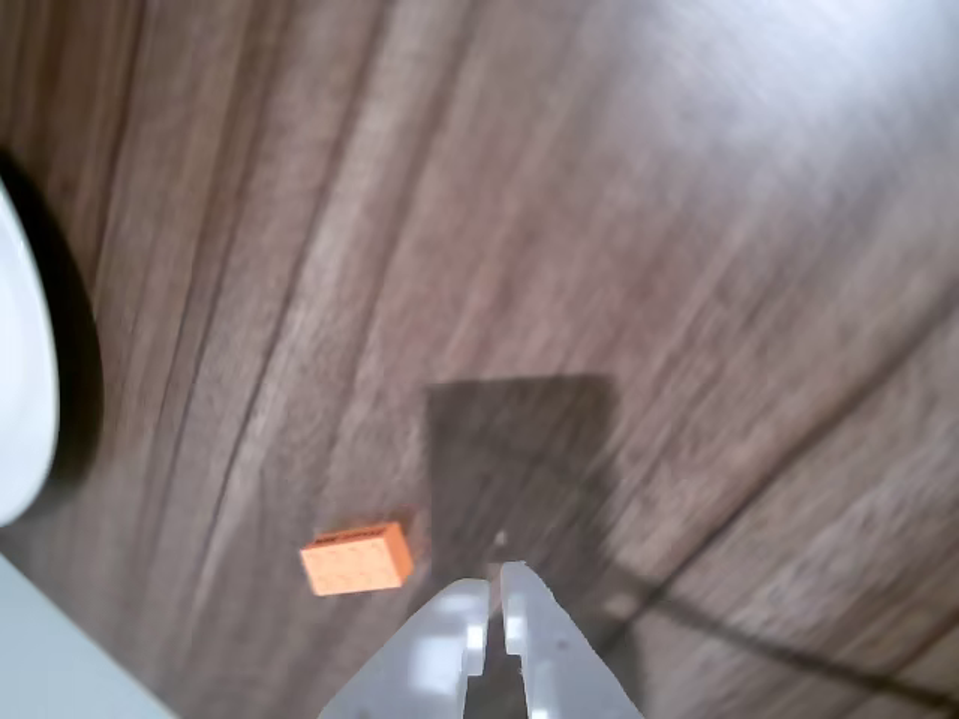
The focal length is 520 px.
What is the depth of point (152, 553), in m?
0.243
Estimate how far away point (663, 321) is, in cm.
13.4
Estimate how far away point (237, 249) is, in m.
0.186
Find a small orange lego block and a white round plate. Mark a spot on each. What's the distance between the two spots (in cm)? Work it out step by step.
Small orange lego block: pixel (354, 560), depth ≈ 17.6 cm
White round plate: pixel (27, 352), depth ≈ 23.0 cm
Gap across the image ≈ 17.0 cm
Depth gap = 23.0 - 17.6 = 5.4 cm
Total distance = sqrt(gap across the image^2 + depth gap^2) = sqrt(17.0^2 + 5.4^2) = 17.8 cm
